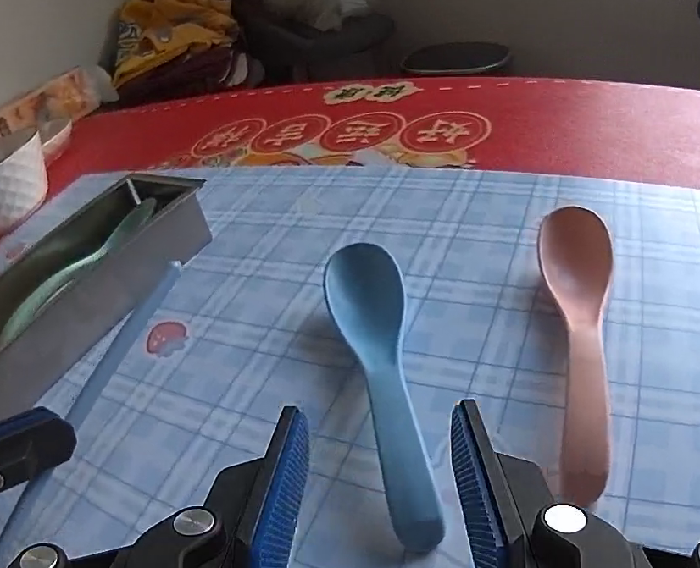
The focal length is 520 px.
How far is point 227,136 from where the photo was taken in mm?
494

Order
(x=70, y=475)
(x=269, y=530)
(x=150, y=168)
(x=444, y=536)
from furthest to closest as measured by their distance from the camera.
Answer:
(x=150, y=168) > (x=70, y=475) > (x=444, y=536) > (x=269, y=530)

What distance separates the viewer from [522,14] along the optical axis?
1014mm

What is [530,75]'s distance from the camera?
1088 millimetres

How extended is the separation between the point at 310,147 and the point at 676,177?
0.918 ft

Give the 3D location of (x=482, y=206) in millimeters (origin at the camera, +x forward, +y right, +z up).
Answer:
(297, 77, 45)

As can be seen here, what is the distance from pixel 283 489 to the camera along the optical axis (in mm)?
93

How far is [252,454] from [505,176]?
0.23 metres

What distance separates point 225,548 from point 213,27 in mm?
1031

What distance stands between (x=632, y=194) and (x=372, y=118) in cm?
24.1

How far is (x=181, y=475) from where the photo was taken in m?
0.19

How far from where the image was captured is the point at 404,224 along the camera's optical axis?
30.0 cm

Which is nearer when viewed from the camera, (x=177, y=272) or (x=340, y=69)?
(x=177, y=272)

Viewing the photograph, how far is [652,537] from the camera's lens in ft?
0.43

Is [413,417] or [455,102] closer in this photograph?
[413,417]

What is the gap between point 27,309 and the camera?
0.27 meters

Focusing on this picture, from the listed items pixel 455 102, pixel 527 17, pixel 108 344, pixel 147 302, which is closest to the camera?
pixel 108 344

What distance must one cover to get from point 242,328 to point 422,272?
0.309 ft

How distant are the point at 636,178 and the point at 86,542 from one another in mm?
355

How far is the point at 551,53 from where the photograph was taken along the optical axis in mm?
1039

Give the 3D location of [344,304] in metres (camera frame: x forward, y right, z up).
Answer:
(0.236, -0.002, -0.009)

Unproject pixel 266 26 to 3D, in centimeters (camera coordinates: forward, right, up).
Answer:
(95.2, -17.1, 51.5)

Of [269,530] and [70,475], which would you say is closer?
[269,530]
